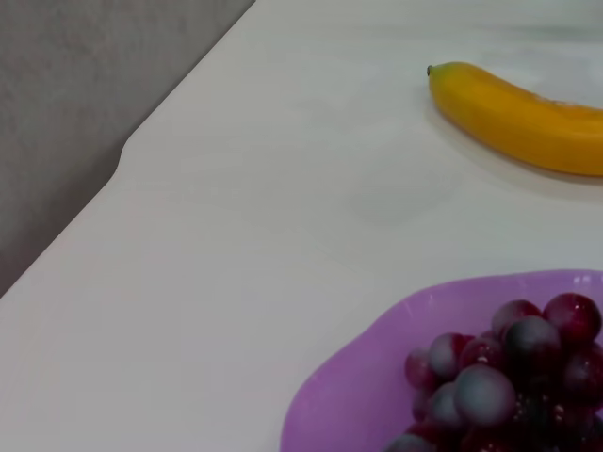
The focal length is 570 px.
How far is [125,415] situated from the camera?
0.327 m

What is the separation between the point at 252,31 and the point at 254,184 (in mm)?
229

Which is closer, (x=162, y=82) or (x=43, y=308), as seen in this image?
(x=43, y=308)

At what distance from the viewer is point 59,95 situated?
47.9 centimetres

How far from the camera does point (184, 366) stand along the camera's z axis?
0.336 metres

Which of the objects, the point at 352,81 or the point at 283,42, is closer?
the point at 352,81

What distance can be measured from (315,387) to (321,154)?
0.607 feet

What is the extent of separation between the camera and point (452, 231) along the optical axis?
33.8 centimetres

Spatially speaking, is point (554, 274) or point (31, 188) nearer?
point (554, 274)

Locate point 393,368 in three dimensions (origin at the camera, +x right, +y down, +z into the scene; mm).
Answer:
(49, 70, 289)

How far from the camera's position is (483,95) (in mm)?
366

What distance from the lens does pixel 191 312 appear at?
14.24 inches

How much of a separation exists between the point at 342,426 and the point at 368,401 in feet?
0.057

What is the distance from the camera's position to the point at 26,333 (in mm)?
395

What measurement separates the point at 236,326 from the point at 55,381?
0.121m

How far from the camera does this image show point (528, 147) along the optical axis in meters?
0.343

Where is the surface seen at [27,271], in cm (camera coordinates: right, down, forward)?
(-20.4, 3.3, 44.1)
